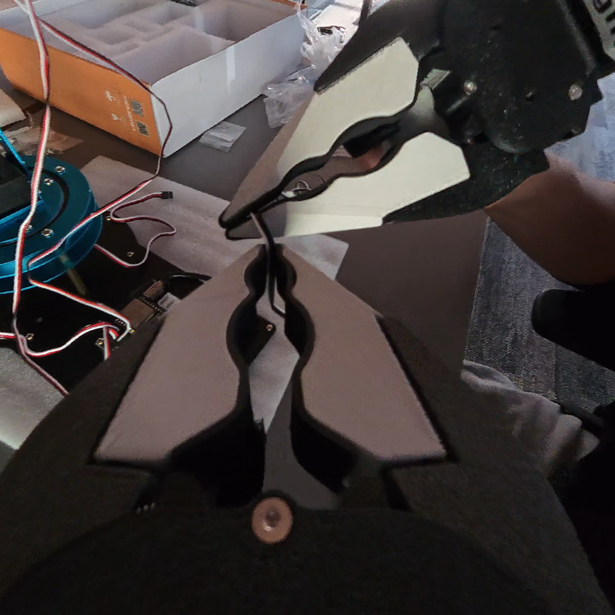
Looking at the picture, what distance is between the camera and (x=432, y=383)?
0.081m

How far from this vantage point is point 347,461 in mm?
71

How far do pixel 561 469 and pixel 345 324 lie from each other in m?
0.390

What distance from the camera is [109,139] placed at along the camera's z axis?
42.4 cm

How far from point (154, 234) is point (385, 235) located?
237 mm

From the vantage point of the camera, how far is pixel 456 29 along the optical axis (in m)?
0.140

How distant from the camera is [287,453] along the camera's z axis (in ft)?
0.857

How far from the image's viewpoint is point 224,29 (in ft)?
1.851

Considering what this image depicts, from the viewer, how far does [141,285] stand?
0.292 metres

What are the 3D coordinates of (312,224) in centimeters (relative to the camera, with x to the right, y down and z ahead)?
(0.1, -3.5, 15.0)

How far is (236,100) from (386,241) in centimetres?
29.4

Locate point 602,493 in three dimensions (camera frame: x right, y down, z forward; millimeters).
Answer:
(232, 145, 327)

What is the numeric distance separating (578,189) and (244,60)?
0.404 m

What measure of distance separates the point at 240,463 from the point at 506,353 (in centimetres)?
113.2

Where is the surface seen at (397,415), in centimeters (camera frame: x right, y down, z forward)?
(1.7, 2.0, 7.4)

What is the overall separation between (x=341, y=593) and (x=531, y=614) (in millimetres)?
22

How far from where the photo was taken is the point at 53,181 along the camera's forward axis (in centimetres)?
26.2

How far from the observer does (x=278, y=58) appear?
513 millimetres
